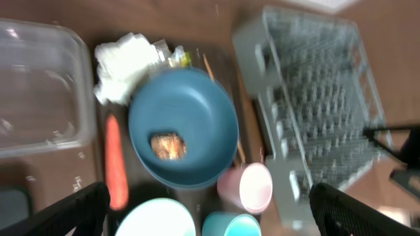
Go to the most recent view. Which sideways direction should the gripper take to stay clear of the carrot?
right
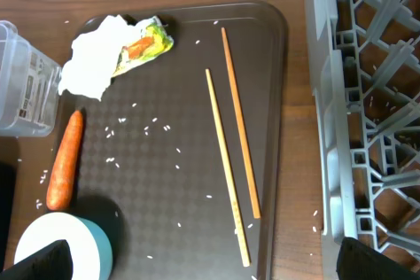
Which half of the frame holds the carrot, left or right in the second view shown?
left
